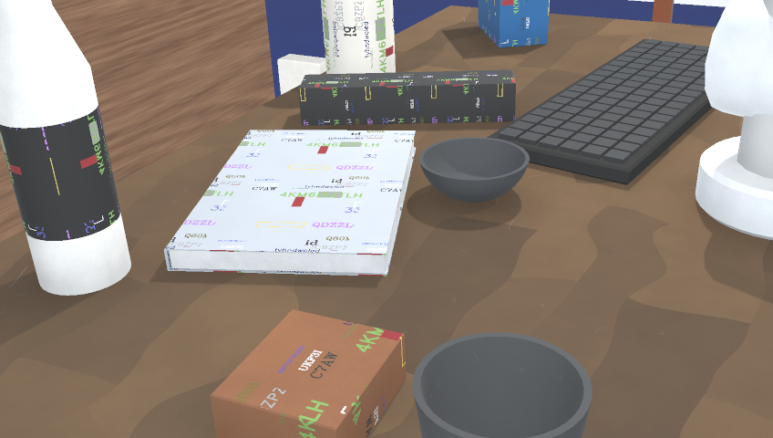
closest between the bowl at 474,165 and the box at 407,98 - the bowl
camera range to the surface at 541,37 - 101.1 cm
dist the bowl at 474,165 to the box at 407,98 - 13.7 cm
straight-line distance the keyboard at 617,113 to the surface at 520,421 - 45.7 cm
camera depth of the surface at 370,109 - 79.0 cm
